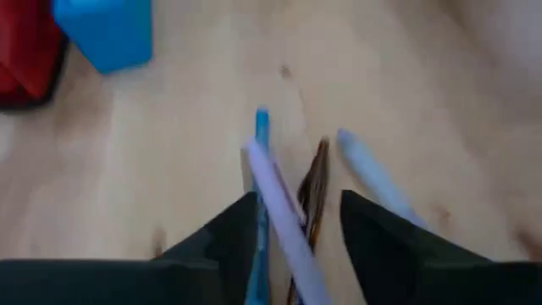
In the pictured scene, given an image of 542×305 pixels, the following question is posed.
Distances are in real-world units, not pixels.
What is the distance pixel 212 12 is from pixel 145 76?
0.086 metres

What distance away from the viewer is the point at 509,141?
15.8cm

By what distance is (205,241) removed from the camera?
0.214 feet

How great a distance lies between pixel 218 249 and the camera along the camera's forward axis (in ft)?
0.202

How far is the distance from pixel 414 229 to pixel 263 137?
113 millimetres

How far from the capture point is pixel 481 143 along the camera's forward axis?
0.160 m

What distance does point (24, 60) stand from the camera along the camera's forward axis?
19.0cm

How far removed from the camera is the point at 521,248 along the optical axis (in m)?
0.132

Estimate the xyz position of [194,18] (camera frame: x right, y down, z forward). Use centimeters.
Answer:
(-7.0, -12.1, 24.3)

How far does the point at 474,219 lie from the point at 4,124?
319mm

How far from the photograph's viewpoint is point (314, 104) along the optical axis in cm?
18.5

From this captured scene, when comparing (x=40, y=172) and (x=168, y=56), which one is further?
(x=168, y=56)

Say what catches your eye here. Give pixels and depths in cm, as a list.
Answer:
- lilac pen (284, 221): 13.6 cm
- brown pen (315, 183): 15.5 cm
- blue pen (260, 135): 17.3 cm

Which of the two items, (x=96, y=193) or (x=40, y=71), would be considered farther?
(x=40, y=71)

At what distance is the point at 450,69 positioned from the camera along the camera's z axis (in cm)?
18.7

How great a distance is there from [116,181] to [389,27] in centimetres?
22.6

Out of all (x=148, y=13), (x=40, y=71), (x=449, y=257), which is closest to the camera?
(x=449, y=257)

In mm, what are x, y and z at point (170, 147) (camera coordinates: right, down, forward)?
(-67, -4, 181)
